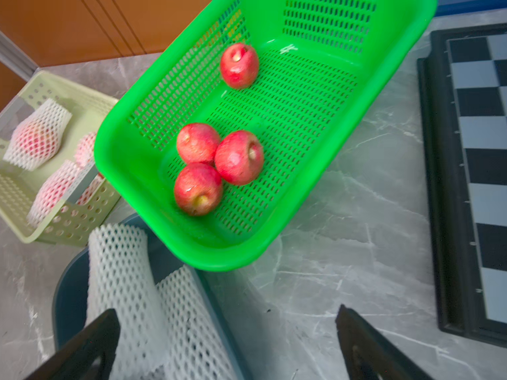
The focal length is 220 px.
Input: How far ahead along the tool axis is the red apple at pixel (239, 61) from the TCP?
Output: 314 mm
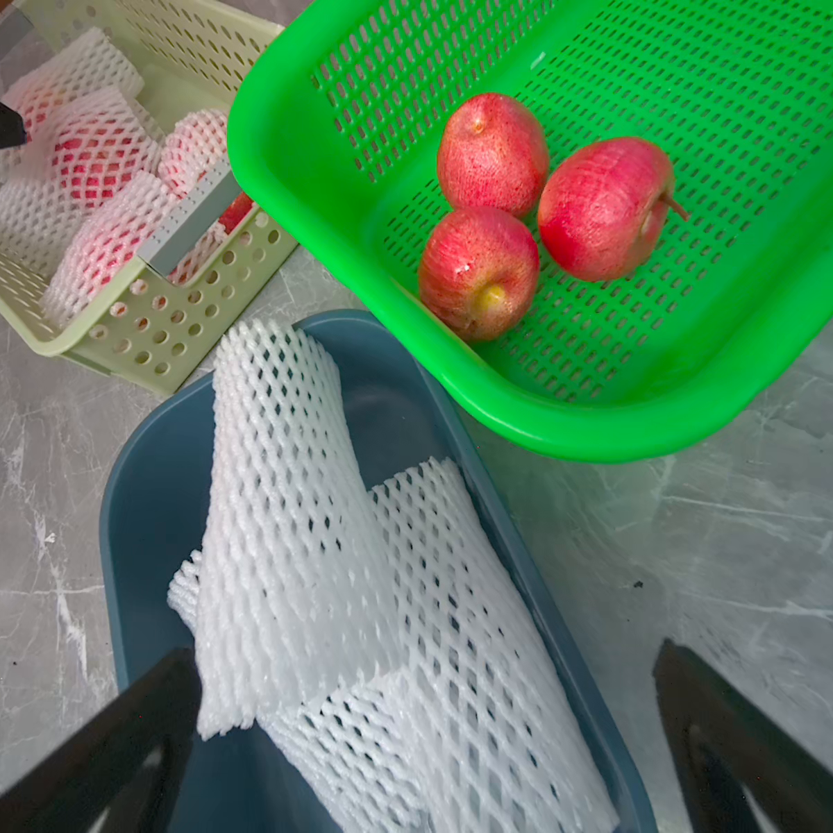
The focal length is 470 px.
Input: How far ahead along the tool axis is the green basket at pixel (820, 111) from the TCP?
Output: 242 mm
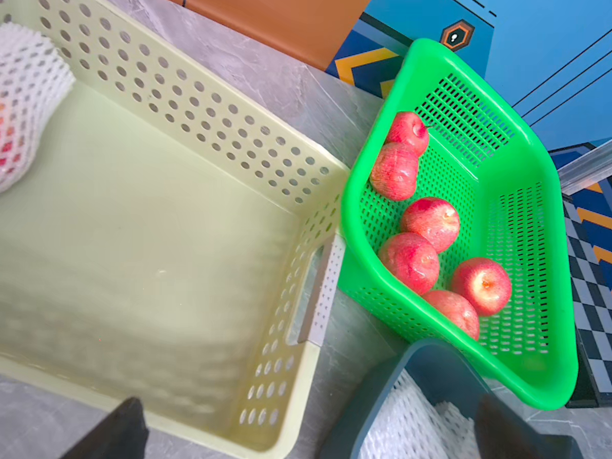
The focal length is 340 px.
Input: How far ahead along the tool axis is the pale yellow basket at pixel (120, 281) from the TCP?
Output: 141 mm
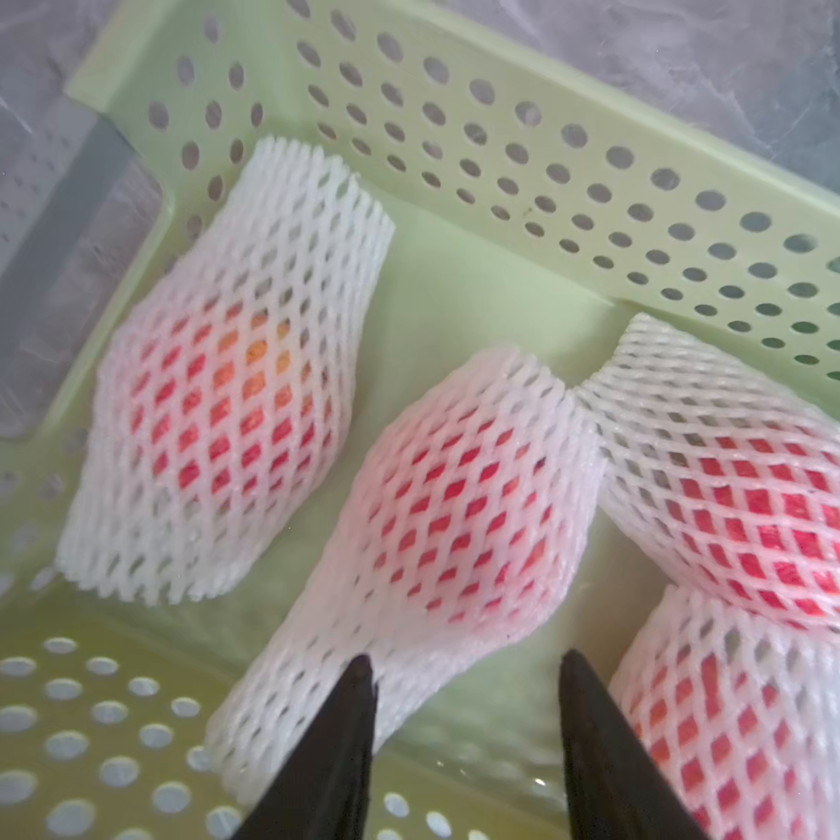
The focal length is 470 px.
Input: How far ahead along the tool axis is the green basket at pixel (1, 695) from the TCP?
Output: 17 mm
